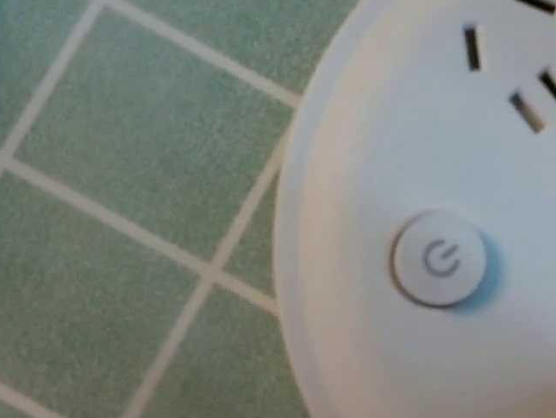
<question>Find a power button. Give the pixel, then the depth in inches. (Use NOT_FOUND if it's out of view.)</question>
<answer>(438, 257), 4.6 inches</answer>
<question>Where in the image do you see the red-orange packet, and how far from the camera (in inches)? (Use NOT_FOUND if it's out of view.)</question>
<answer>NOT_FOUND</answer>
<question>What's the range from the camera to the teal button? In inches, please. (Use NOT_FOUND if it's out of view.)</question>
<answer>NOT_FOUND</answer>
